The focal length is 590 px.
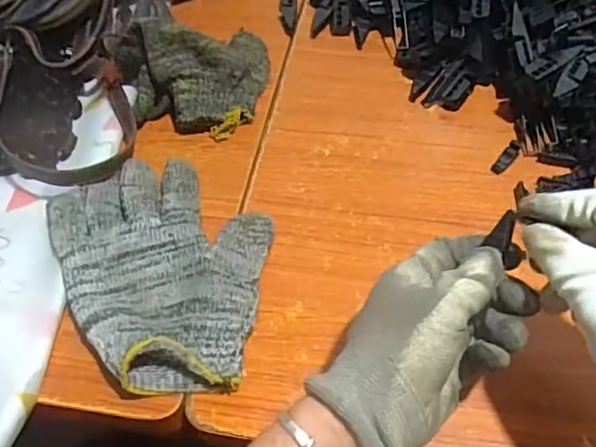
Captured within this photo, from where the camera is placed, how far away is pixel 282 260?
0.43 m

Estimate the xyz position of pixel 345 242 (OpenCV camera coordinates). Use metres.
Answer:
(0.035, 0.014, 0.438)

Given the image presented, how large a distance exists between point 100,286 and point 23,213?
0.11 meters

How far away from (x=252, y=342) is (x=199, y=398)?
4.9 cm

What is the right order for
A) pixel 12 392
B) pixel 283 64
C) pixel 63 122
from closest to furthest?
pixel 12 392 → pixel 63 122 → pixel 283 64

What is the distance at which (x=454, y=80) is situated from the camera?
0.52 meters

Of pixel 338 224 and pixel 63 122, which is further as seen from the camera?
pixel 63 122

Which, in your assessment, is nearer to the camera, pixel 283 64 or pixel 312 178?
pixel 312 178

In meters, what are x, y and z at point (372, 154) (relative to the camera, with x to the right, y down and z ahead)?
(0.062, -0.058, 0.491)

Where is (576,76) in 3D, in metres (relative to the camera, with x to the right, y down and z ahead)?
(0.223, -0.118, 0.471)

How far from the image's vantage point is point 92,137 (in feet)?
1.63

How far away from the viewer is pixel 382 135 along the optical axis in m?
0.50

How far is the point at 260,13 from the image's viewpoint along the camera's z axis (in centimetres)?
61.0

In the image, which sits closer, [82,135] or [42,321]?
[42,321]

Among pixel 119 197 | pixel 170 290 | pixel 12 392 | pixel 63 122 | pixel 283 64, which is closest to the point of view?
pixel 12 392

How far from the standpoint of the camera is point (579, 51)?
0.49 meters

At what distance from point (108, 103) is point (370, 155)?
235 millimetres

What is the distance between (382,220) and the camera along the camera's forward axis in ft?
1.48

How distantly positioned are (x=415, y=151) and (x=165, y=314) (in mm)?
243

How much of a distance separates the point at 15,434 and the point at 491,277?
0.971ft

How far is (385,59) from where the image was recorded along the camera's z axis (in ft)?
1.85

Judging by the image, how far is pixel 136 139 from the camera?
0.51 metres

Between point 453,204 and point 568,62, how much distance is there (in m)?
0.15
